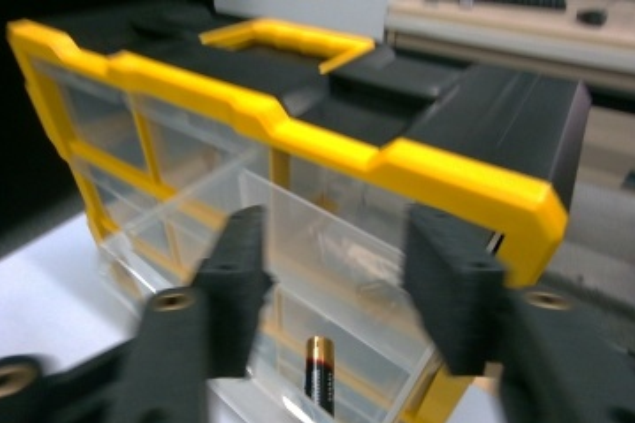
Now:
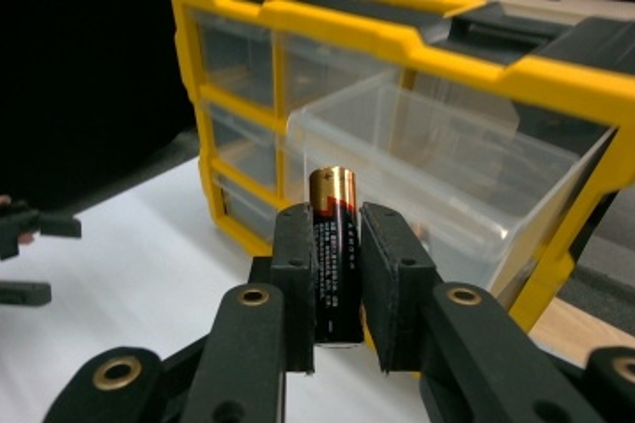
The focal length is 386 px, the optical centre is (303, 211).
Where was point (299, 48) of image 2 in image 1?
[157, 113]
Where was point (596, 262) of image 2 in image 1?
hidden
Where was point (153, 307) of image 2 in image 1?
hidden
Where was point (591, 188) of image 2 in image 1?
hidden
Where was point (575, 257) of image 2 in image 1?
hidden
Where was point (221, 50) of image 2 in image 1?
[83, 105]
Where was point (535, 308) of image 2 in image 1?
[447, 401]
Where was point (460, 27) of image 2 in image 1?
[340, 83]
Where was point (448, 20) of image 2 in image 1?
[324, 77]
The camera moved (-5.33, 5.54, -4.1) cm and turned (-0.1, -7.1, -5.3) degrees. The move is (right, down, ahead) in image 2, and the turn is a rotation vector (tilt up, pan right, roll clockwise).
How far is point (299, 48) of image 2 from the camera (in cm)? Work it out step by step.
Match in image 1: (157, 113)
Lens distortion: small
With the camera's turn undone = (157, 113) rotated by (0.1, 7.1, 5.3) degrees = (219, 105)
Parallax in x = 219 - 299 = -80 px
Pixels from centre = 219 - 303 = -84 px
Depth = (focal length * move right - pixels from centre * move ahead) / parallax = (386 * (-5.33) - (-84) * (-4.1)) / (-80) = (-2057.38 - 344.4) / (-80) = -2401.78 / (-80) = 30.0 cm
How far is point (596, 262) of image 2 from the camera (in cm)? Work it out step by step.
Match in image 1: hidden, so can't triangulate
Depth by eye ≈ 131.3 cm
